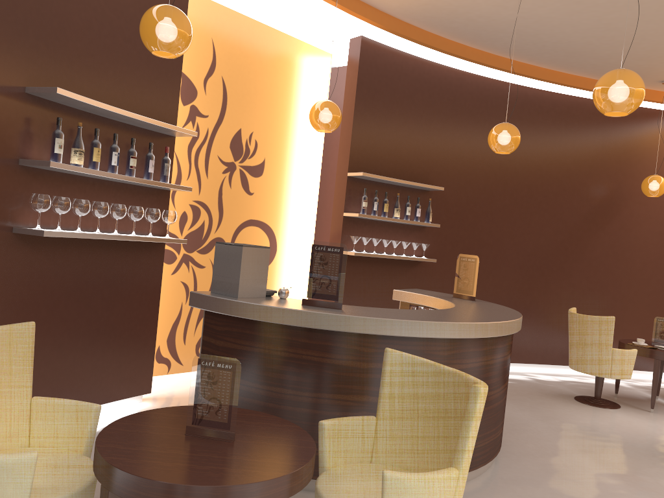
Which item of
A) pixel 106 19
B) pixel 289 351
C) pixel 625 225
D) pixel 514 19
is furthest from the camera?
pixel 625 225

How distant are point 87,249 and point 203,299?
108cm

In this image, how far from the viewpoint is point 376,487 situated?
2540mm

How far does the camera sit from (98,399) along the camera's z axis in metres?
4.36

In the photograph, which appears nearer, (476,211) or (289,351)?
(289,351)

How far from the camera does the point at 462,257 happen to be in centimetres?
537

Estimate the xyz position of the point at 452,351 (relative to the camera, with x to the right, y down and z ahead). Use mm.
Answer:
(758, 648, 3623)

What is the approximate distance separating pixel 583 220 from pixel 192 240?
5327 mm

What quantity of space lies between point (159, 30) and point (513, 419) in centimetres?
451

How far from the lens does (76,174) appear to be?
3.89 m

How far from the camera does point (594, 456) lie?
15.3 feet

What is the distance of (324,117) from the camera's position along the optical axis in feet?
16.7

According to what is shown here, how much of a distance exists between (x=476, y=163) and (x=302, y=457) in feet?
19.2

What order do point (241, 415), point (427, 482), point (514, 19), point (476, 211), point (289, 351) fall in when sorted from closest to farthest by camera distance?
point (427, 482) < point (241, 415) < point (289, 351) < point (514, 19) < point (476, 211)

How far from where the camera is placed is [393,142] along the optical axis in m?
6.76

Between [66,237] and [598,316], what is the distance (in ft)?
17.1

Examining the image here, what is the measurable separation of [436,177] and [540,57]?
6.34ft

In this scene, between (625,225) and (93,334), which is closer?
(93,334)

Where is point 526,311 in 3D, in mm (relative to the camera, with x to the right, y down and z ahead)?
(2644, 849, 7802)

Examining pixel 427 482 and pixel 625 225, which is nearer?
pixel 427 482

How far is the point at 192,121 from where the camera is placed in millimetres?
5757

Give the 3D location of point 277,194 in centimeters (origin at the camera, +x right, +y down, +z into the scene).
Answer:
(-63, -63, 666)

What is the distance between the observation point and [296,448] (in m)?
2.33
